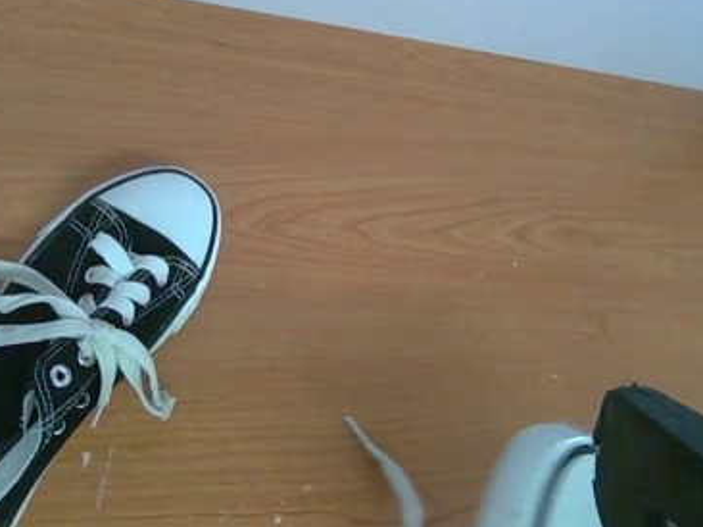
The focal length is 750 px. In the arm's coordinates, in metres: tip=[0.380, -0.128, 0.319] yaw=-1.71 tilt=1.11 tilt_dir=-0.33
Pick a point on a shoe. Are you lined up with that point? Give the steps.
Shoe: at (110, 279)
Going straight down, the gripper lands: below the picture
Error right in the picture ≈ 0.024 m
Error up in the picture ≈ 0.154 m
Picture right, in the arm's axes = (cos(yaw), sin(yaw)) = (cos(-1.71), sin(-1.71)) = (-0.139, -0.990)
Picture up, in the arm's axes = (-sin(yaw), cos(yaw)) = (0.990, -0.139)
Move = error right × picture right + error up × picture up = 0.024 × (-0.139, -0.990) + 0.154 × (0.990, -0.139) = (0.149, -0.045) m
New position = tip + move = (0.380, -0.128) + (0.149, -0.045) = (0.529, -0.173) m
Length of the move = √(0.149² + (-0.045)²) = 0.156 m
Lined up (within 0.02 m)? 0.156 ≥ 0.02, so no
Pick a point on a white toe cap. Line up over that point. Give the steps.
White toe cap: at (166, 199)
Going straight down, the gripper lands: below the picture
Error right in the picture ≈ 0.051 m
Error up in the picture ≈ 0.212 m
Picture right, in the arm's axes = (cos(yaw), sin(yaw)) = (cos(-1.71), sin(-1.71)) = (-0.139, -0.990)
Picture up, in the arm's axes = (-sin(yaw), cos(yaw)) = (0.990, -0.139)
Move = error right × picture right + error up × picture up = 0.051 × (-0.139, -0.990) + 0.212 × (0.990, -0.139) = (0.203, -0.080) m
New position = tip + move = (0.380, -0.128) + (0.203, -0.080) = (0.583, -0.208) m
Length of the move = √(0.203² + (-0.080)²) = 0.218 m
Lined up already (within 0.02 m)? 0.218 ≥ 0.02, so no
